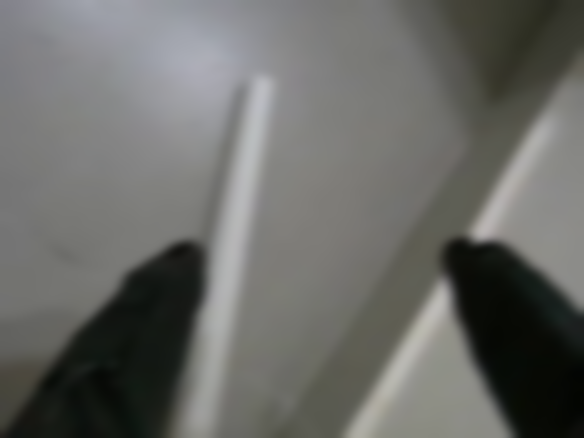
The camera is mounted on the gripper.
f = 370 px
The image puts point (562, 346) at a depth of sixty-three millimetres.
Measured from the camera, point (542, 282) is seventy-five millimetres away.
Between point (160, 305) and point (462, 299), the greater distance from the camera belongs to point (462, 299).
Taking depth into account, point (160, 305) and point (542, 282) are seventy-seven millimetres apart.
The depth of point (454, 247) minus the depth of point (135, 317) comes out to thirty-five millimetres.
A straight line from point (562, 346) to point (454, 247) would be forty-two millimetres long.
